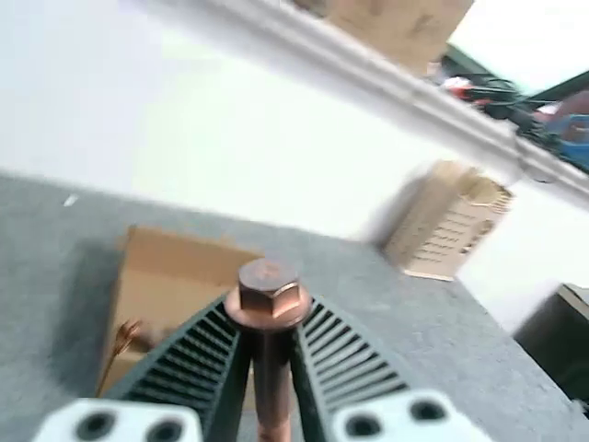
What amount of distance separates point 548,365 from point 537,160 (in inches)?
25.83

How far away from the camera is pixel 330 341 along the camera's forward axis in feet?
0.330

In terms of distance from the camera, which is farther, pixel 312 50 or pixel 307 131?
pixel 307 131

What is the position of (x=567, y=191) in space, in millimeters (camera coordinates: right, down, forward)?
(517, -58, 787)

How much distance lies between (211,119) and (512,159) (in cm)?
50.0

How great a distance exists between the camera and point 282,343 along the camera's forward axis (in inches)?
4.29

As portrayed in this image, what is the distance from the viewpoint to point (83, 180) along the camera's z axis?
46.6 cm

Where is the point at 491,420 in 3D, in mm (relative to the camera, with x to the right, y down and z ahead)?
(221, 221, 464)

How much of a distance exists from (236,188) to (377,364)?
1.526 feet

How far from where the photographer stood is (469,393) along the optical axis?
0.487 m

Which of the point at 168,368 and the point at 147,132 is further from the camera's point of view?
the point at 147,132

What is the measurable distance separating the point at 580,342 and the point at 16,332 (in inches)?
45.40

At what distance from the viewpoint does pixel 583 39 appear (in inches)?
40.39

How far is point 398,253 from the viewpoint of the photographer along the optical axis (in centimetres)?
66.8

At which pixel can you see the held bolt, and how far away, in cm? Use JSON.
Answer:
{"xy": [268, 299], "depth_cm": 10.7}

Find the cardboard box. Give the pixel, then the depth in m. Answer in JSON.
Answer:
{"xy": [171, 263], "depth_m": 0.405}

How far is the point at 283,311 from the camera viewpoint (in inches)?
4.34

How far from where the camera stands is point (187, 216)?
1.703 feet

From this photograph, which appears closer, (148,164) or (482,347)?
(148,164)
